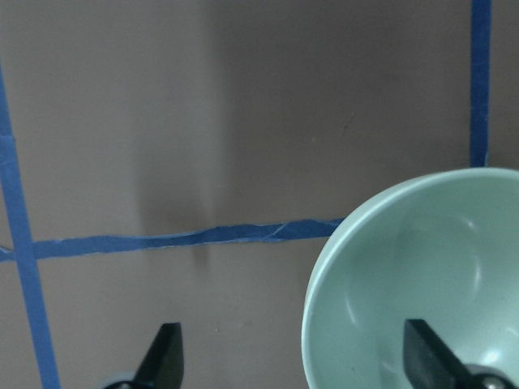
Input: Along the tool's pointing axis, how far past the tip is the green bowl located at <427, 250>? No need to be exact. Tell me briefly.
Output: 3 cm along the approach axis.
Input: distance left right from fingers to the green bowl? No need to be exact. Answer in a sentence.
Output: My estimate is 7 cm right.
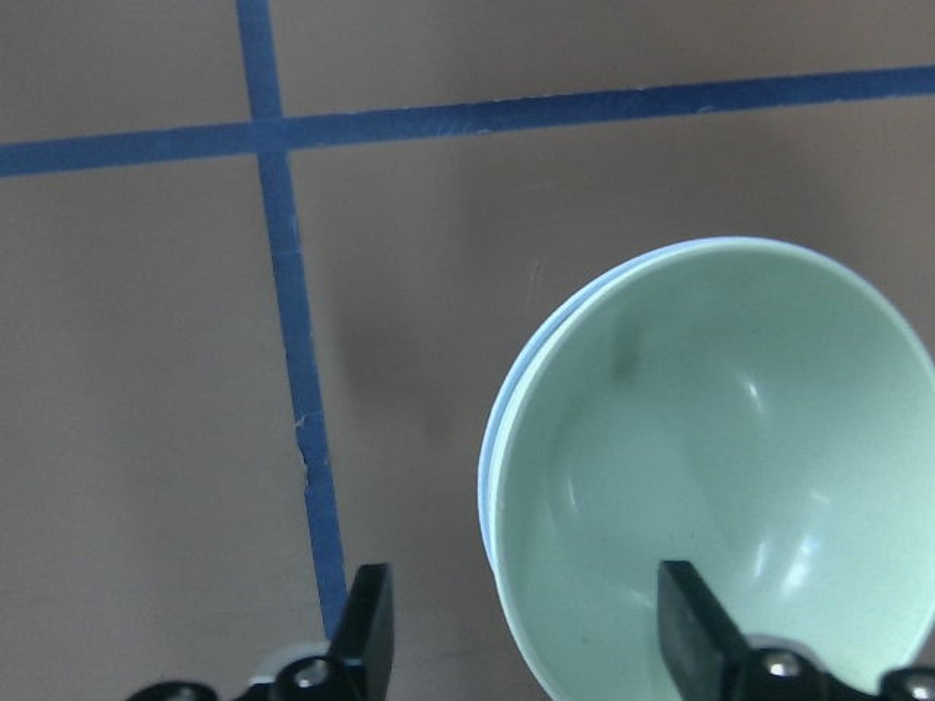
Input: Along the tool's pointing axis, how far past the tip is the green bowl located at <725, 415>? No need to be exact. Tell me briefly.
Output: 8 cm along the approach axis.
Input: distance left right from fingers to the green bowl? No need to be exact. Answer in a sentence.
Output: My estimate is 7 cm right.
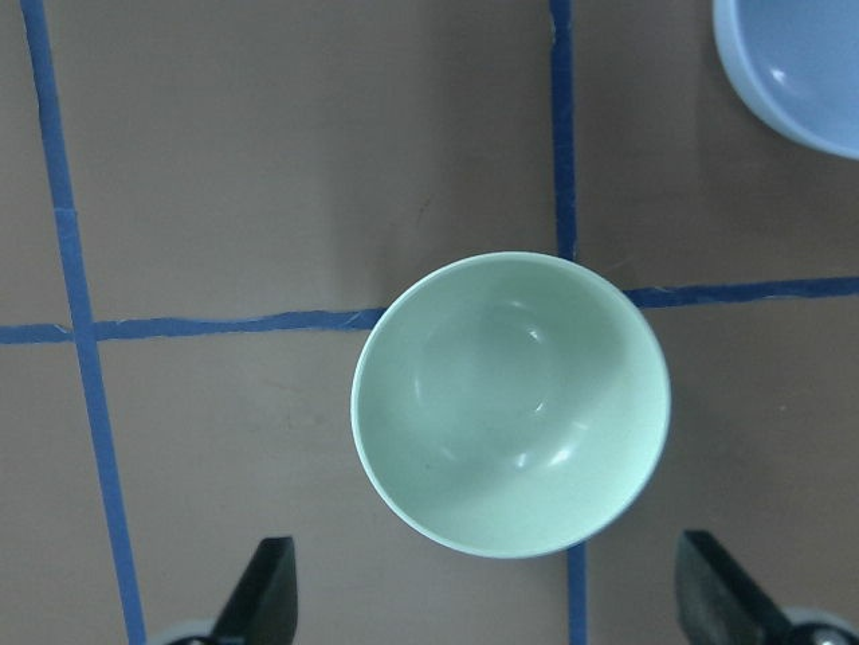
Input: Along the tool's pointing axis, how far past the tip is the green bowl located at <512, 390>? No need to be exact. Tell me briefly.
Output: 15 cm along the approach axis.
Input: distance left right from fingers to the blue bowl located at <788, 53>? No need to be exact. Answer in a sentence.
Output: My estimate is 15 cm right.
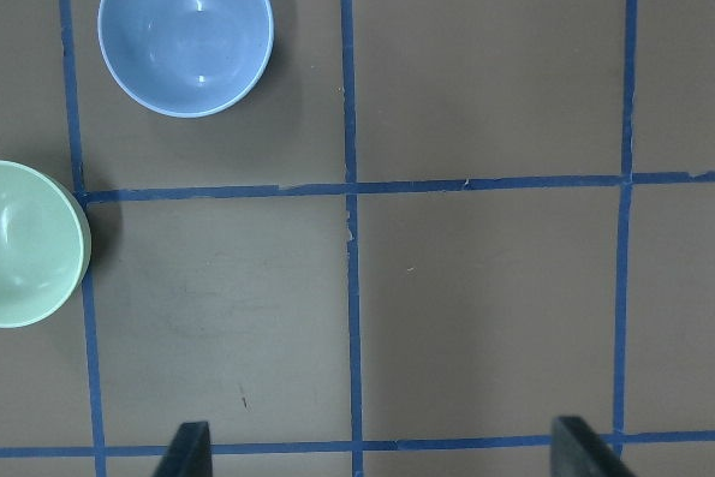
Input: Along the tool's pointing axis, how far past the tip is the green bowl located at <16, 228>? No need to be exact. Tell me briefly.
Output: 33 cm along the approach axis.
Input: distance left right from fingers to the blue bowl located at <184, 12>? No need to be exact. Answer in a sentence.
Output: My estimate is 14 cm left.
